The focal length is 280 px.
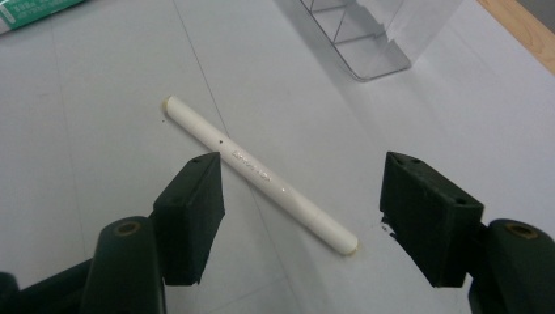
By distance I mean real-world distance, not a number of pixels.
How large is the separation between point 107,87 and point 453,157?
247mm

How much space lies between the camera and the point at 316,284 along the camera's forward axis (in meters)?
0.154

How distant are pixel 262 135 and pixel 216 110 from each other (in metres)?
0.036

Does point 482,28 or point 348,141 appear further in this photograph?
point 482,28

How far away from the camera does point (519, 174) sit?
205 millimetres

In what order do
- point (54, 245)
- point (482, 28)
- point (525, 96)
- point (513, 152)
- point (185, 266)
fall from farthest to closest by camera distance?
point (482, 28) > point (525, 96) > point (513, 152) > point (54, 245) > point (185, 266)

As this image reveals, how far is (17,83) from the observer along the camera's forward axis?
183mm

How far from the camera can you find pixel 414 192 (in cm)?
8.2

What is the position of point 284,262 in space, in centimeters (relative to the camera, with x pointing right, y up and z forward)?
(0.5, -5.8, 15.6)

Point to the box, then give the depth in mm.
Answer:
(365,33), 196 mm

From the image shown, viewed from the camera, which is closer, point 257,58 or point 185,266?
point 185,266

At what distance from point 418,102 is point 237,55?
146 millimetres

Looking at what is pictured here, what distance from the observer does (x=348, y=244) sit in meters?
0.154

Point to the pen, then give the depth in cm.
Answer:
(262, 173), 16.5 cm

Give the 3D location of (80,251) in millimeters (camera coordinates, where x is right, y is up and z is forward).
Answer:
(-101, -49, 145)

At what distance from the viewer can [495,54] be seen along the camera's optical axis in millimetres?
262

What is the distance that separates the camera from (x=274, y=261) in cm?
15.6

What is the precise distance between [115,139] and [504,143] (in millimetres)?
277

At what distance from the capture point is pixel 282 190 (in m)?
0.163
